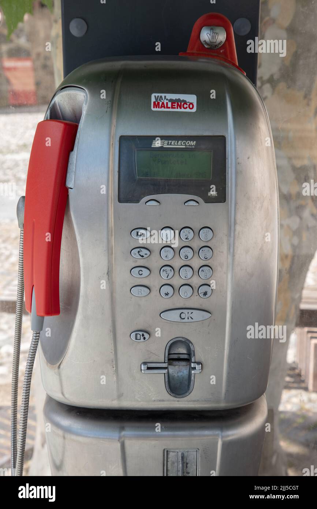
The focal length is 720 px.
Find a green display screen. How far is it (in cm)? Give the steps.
Pixel: (174, 164)
Endpoints: (136, 163), (211, 165)
Span in the image = sqrt((211 - 136)^2 + (165 - 163)^2) = 75 px
Actual span: about 8.2 cm
Distance from the camera = focal length * actual span / span in the image = 720 * 8.2 / 75 = 78.7 cm
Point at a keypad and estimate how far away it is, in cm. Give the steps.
Pixel: (172, 270)
Endpoints: (131, 292), (212, 236)
Span in the image = sqrt((212 - 131)^2 + (292 - 236)^2) = 98 px
Actual span: about 10.9 cm
Distance from the camera = focal length * actual span / span in the image = 720 * 10.9 / 98 = 80.1 cm
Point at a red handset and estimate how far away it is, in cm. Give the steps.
Pixel: (46, 213)
Endpoints: (38, 315), (52, 120)
Span in the image = sqrt((52 - 38)^2 + (315 - 120)^2) = 196 px
Actual span: about 22.1 cm
Distance from the camera = focal length * actual span / span in the image = 720 * 22.1 / 196 = 81.2 cm
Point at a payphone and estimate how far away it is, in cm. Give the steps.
Pixel: (156, 241)
Endpoints: (142, 473), (202, 17)
Span in the image = sqrt((202 - 142)^2 + (473 - 17)^2) = 460 px
Actual span: about 51.3 cm
Distance from the camera = focal length * actual span / span in the image = 720 * 51.3 / 460 = 80.3 cm
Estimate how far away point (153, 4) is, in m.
0.965
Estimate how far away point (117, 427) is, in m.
0.824
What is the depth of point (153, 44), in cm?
97.0
